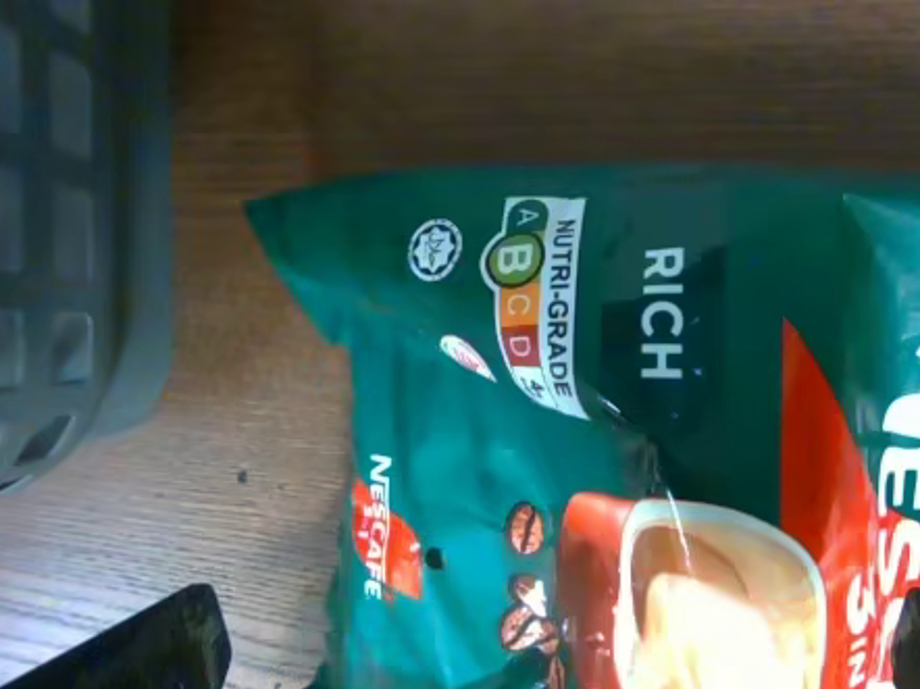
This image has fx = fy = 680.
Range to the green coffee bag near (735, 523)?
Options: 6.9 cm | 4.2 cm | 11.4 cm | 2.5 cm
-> 11.4 cm
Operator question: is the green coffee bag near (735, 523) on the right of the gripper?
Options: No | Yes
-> Yes
